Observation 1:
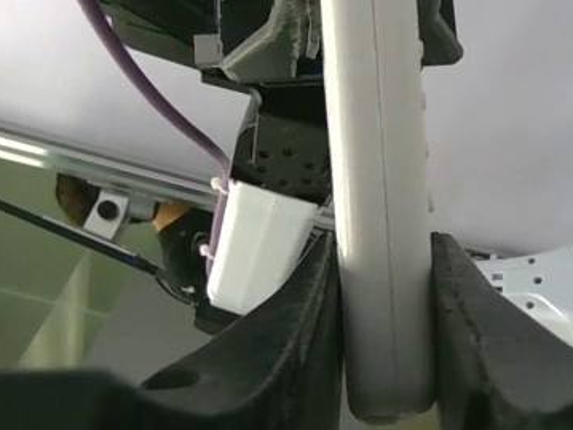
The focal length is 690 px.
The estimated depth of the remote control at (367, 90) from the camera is 4.5 inches.
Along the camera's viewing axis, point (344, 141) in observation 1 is 4.6 inches out.
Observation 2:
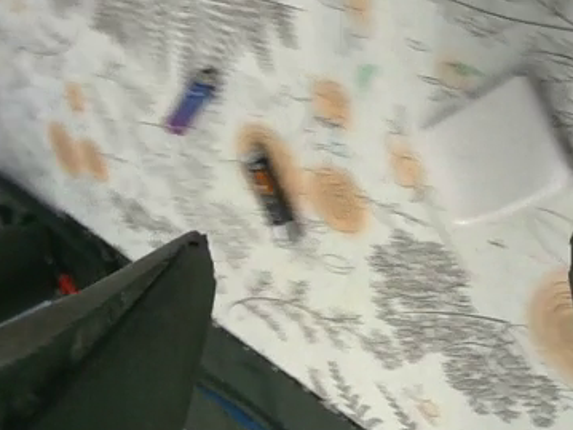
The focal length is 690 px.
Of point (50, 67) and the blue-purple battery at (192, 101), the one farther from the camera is point (50, 67).
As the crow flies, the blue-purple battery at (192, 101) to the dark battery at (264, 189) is 2.1 inches.
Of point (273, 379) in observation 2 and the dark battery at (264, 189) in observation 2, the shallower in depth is the dark battery at (264, 189) in observation 2.
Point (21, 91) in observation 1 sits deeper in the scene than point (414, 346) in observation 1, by 28.0 inches.
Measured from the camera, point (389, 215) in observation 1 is 4.6 inches away.
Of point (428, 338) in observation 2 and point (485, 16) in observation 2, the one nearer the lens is point (485, 16) in observation 2.
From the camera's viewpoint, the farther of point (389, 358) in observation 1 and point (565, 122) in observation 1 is point (565, 122) in observation 1.
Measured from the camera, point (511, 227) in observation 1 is 32.8 inches away.
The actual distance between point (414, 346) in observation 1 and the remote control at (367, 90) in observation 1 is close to 1.7 inches.
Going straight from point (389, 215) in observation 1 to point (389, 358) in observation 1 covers 1.0 inches.
